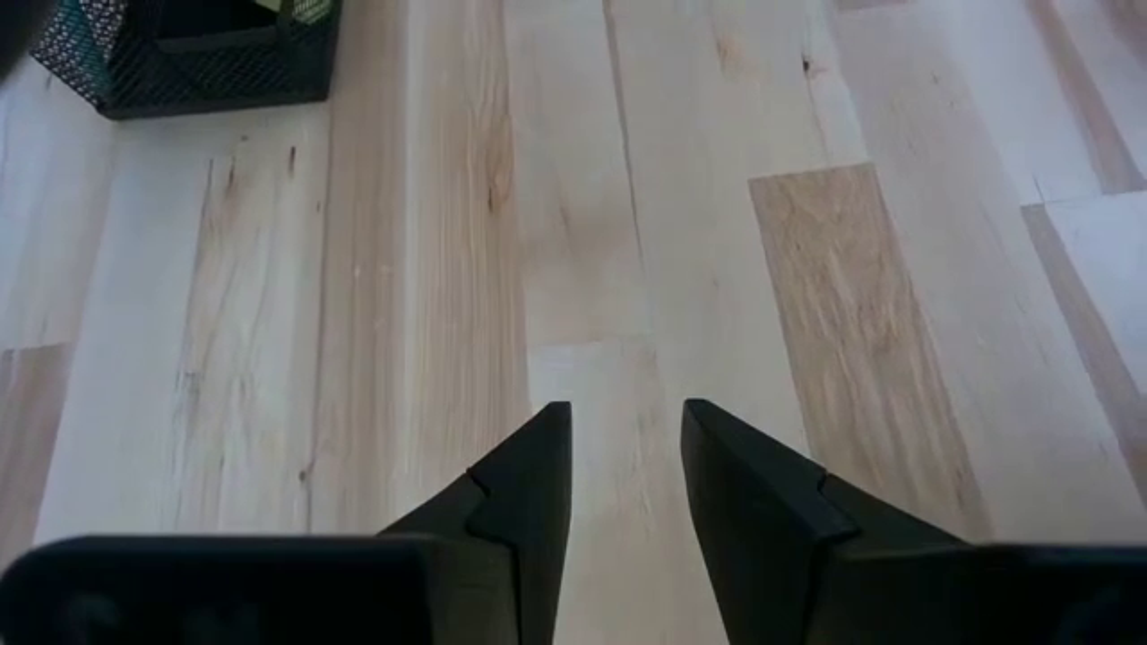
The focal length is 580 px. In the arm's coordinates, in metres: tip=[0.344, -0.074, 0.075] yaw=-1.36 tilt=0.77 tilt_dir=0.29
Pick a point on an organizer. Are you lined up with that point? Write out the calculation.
Organizer: pixel (189, 65)
Spot straight below the gripper: (630, 493)
Offset right in the picture: about -0.172 m
Offset up in the picture: about 0.166 m
Picture right, in the arm's axes = (cos(yaw), sin(yaw)) = (cos(-1.36), sin(-1.36)) = (0.209, -0.978)
Picture up, in the arm's axes = (-sin(yaw), cos(yaw)) = (0.978, 0.209)
Move = offset right * picture right + offset up * picture up = -0.172 * (0.209, -0.978) + 0.166 * (0.978, 0.209) = (0.126, 0.203) m
Goal = tip + move = (0.344, -0.074) + (0.126, 0.203) = (0.470, 0.129) m
Distance to move = sqrt(0.126^2 + 0.203^2) = 0.239 m
Lined up (within 0.02 m)? 0.239 >= 0.02, so no
